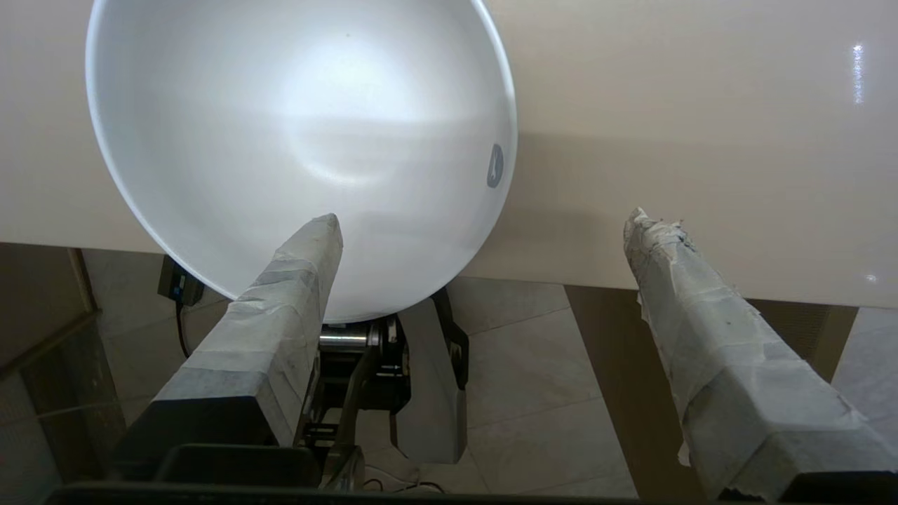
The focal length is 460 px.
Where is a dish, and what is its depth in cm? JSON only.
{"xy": [280, 105], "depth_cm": 16.3}
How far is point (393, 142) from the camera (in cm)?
17.0
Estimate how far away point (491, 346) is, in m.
1.331
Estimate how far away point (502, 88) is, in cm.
11.5
